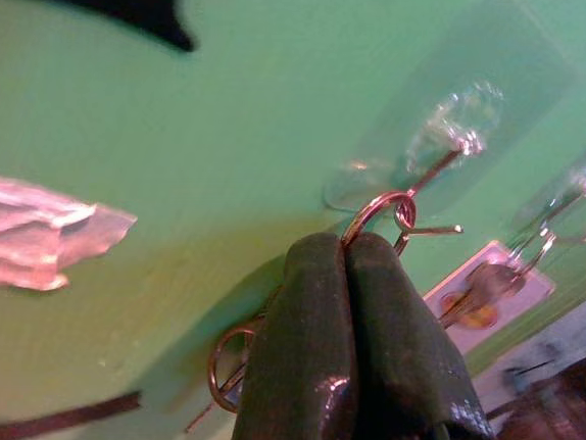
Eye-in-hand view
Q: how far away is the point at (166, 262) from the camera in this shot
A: 9.8 centimeters.
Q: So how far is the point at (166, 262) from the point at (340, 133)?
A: 5.0 centimeters.
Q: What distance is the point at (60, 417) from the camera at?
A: 12.2 centimeters.
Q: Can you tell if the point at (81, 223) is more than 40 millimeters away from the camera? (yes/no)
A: Yes.
